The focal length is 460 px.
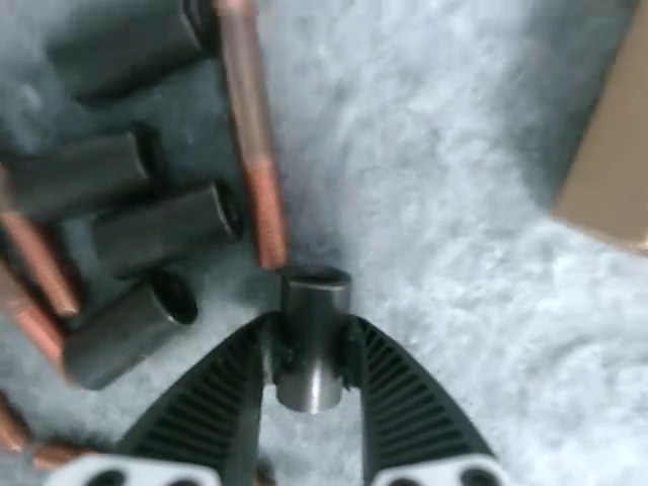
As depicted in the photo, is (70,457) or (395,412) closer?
(395,412)

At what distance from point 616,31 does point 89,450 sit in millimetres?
184

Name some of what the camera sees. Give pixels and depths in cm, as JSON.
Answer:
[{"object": "held sleeve", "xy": [313, 290], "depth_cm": 10.8}]

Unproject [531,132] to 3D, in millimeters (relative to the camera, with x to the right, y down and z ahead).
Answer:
(49, -28, 115)

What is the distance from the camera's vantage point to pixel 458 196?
119 millimetres

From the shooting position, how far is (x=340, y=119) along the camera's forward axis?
0.379ft

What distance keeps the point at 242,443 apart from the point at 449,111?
0.292 feet

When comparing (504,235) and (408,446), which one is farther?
(504,235)

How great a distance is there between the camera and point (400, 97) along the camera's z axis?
11.4 cm

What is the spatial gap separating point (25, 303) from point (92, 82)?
0.06 metres

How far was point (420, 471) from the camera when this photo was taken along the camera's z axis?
0.244ft

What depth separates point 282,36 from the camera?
0.366ft

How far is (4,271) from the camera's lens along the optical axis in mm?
122

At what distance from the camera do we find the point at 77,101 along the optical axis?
0.11 meters

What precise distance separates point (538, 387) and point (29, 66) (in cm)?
15.9

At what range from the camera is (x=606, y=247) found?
0.12 meters

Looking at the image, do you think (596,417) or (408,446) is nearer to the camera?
(408,446)

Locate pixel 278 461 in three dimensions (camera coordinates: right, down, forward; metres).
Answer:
(-0.017, 0.065, 0.137)
